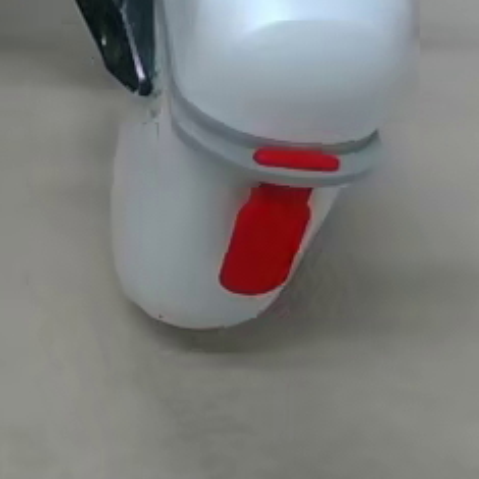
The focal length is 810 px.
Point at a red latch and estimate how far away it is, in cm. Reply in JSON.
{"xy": [272, 237], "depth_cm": 16.1}
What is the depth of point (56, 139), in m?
0.264
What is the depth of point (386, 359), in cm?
20.3
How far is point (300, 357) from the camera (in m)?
0.202
